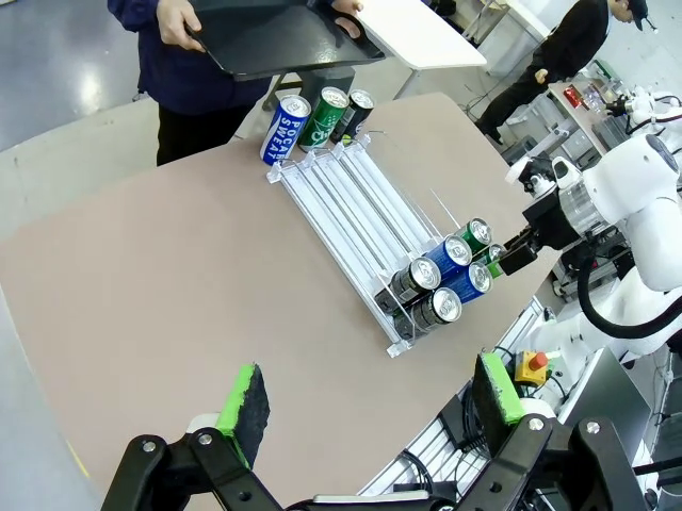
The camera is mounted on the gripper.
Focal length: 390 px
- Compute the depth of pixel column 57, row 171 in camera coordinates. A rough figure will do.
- Roughly 53 inches from the viewpoint.
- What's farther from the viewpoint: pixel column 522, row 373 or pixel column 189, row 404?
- Pixel column 522, row 373 lies farther out.
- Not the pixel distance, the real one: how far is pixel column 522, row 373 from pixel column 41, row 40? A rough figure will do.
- Close to 112 inches.
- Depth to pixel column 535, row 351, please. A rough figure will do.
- About 37 inches from the camera.
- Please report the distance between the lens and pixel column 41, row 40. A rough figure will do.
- The camera is 60 inches from pixel column 41, row 40.
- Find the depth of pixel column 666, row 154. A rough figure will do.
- 14 inches.
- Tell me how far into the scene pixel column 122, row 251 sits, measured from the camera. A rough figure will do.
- Maybe 20 inches.
